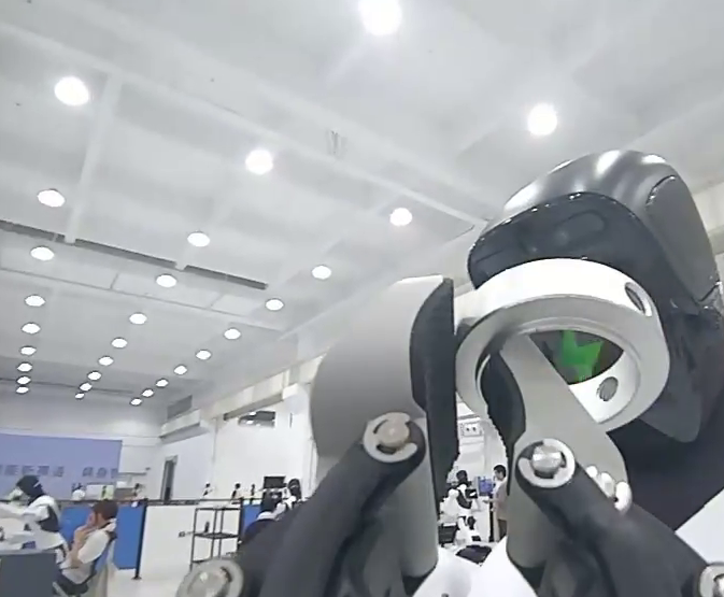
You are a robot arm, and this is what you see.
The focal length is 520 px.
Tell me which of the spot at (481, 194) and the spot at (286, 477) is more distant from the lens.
the spot at (286, 477)

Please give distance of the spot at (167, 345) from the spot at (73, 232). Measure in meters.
2.11 m

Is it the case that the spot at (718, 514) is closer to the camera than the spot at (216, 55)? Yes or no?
yes

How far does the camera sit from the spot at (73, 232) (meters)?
5.92 m

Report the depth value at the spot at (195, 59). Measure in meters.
3.80 m

